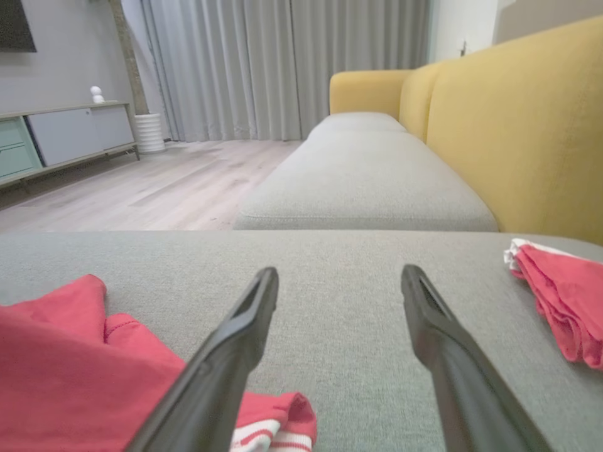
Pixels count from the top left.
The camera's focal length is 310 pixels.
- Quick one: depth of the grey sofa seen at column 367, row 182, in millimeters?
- 699 millimeters.
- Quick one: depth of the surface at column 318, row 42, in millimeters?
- 3246 millimeters.
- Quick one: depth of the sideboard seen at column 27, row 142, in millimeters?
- 1999 millimeters.
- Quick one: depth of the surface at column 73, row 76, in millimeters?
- 2623 millimeters.
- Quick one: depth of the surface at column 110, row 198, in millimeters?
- 1961 millimeters.
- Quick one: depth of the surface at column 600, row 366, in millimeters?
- 169 millimeters.
